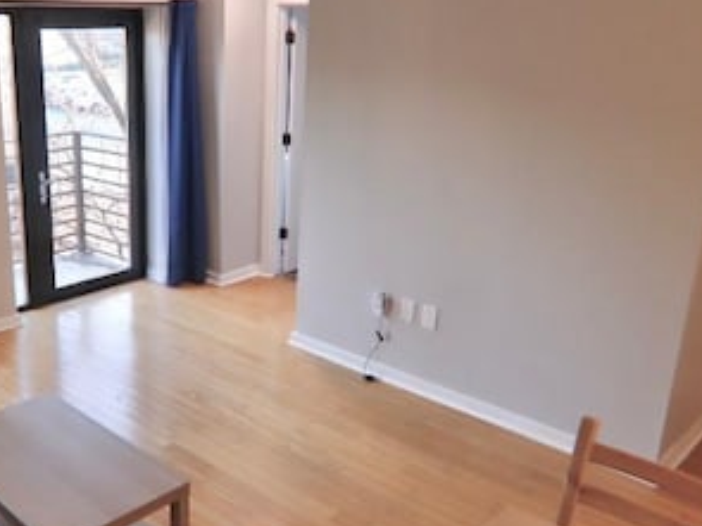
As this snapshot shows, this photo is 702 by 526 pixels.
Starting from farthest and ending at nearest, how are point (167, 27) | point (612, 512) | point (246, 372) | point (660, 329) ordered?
1. point (167, 27)
2. point (246, 372)
3. point (660, 329)
4. point (612, 512)

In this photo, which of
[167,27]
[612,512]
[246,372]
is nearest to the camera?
[612,512]

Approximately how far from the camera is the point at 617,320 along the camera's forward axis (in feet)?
12.0

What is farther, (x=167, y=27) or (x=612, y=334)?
(x=167, y=27)

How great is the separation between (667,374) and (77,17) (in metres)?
3.91

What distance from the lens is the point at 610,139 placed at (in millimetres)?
3506

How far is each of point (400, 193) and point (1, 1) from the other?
2536mm

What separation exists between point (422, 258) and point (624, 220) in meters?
0.98

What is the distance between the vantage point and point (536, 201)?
3742 millimetres

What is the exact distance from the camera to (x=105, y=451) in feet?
8.72

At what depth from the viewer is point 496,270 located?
3922mm

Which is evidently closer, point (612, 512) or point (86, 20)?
point (612, 512)

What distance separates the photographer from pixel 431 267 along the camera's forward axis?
4127 mm

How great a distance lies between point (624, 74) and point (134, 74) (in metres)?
3.28

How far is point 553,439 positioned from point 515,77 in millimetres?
1687

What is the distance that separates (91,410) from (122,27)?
2.76 metres

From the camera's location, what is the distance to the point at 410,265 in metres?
4.20

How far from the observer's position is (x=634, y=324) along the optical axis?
11.9 feet

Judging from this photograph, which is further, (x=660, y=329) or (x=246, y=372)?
(x=246, y=372)

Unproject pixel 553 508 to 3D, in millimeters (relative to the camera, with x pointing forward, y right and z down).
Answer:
(3450, 804, 1014)

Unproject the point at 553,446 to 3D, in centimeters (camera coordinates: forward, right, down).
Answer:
(392, 91, 86)

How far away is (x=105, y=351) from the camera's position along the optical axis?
4.53 meters

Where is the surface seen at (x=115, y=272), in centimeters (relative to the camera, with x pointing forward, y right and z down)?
(564, -177, 7)
